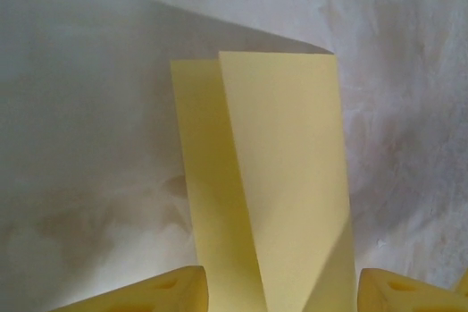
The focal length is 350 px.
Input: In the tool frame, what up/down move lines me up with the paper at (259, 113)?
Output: 0.036 meters up
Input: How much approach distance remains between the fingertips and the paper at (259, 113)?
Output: 0.035 meters
